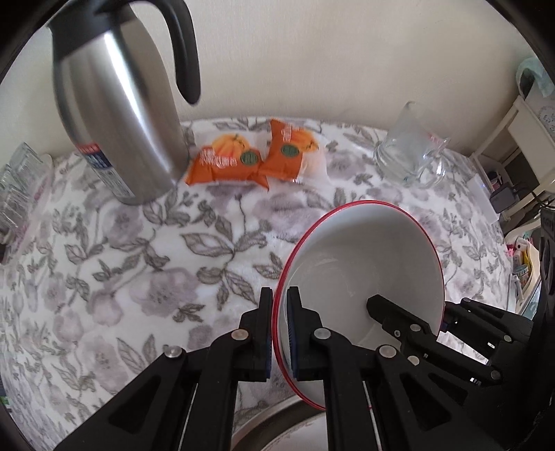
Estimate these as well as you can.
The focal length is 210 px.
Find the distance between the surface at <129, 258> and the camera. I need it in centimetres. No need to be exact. ~21 cm
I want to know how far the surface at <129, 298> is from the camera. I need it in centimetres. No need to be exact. ~19 cm
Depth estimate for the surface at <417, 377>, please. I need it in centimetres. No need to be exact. ~5 cm
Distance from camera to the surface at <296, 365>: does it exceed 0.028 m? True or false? true
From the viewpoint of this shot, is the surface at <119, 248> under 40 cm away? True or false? true
